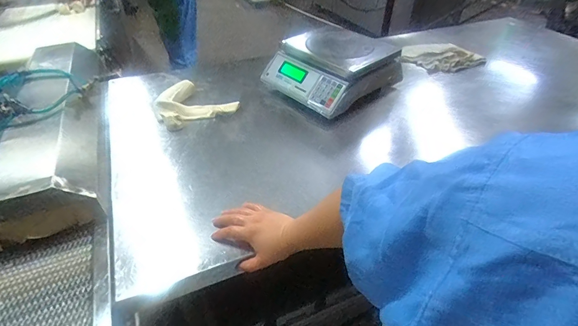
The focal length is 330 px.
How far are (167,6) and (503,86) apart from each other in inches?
71.99

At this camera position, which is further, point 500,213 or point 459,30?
point 459,30

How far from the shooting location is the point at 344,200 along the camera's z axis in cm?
39.9

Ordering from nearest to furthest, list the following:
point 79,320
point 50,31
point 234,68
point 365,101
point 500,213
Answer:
point 500,213 → point 79,320 → point 365,101 → point 234,68 → point 50,31

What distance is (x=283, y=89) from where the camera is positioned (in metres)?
0.94

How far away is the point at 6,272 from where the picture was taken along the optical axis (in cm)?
54.9

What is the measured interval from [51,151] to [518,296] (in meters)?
0.71

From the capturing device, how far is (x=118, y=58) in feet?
6.20

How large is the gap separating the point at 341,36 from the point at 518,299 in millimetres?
1024

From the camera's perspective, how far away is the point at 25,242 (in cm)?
57.4

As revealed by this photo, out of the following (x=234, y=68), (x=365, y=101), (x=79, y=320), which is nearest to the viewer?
(x=79, y=320)

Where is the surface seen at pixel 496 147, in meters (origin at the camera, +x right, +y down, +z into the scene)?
(0.125, -0.009, 0.200)

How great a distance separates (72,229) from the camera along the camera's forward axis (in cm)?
60.0

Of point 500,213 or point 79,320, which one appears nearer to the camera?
point 500,213

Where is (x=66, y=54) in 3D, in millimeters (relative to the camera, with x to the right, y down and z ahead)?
(-618, -301, 925)

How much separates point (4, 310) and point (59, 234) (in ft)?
0.45

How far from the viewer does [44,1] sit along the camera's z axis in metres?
1.74

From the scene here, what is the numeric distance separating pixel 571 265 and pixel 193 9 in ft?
7.40

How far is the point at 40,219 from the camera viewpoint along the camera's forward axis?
0.57 meters

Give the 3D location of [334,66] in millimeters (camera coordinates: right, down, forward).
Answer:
(119, -249, 864)

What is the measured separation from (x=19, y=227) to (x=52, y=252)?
0.07 meters

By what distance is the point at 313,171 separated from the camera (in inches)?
29.36

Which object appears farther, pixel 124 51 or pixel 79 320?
pixel 124 51
